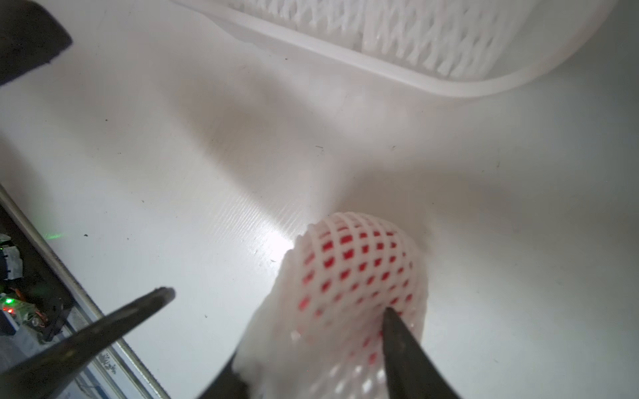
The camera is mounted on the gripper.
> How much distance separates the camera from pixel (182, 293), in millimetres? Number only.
220
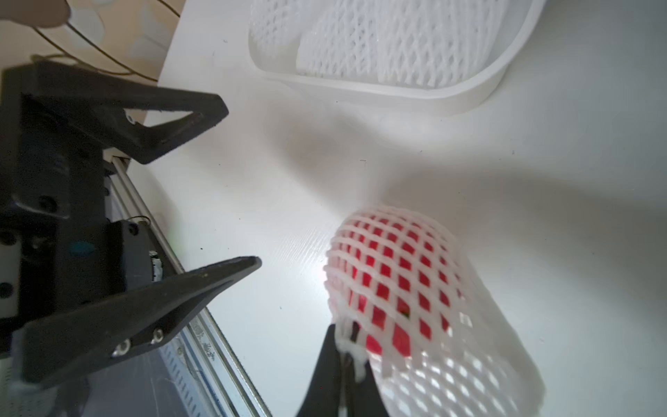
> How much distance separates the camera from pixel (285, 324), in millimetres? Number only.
272
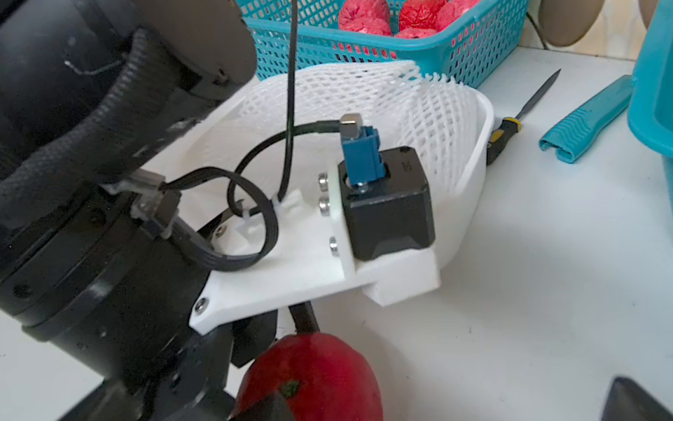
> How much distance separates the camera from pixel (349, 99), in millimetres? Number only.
378
